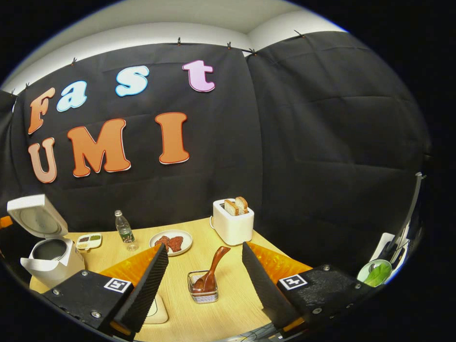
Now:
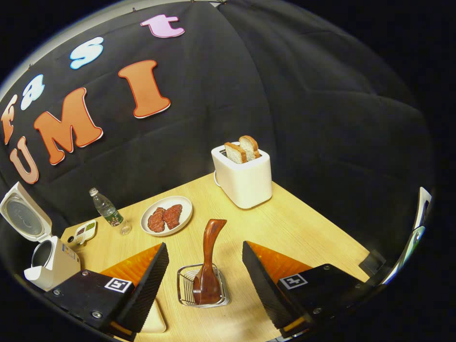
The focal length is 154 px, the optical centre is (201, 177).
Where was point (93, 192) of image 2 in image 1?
[118, 213]
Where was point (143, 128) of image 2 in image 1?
[163, 172]
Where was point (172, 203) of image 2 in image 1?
[175, 235]
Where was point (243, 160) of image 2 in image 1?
[236, 214]
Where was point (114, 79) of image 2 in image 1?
[151, 122]
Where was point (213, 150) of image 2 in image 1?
[214, 202]
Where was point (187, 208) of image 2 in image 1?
[188, 240]
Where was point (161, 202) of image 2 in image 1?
[166, 232]
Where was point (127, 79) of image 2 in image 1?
[161, 126]
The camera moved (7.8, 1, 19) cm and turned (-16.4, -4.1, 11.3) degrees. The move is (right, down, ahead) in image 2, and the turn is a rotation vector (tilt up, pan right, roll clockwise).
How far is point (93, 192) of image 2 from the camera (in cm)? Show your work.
Match in image 1: (118, 213)
Lens distortion: too large to triangulate
Depth ≈ 41.7 cm
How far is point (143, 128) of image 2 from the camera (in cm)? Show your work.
Match in image 1: (163, 172)
Lens distortion: too large to triangulate
Depth ≈ 59.2 cm
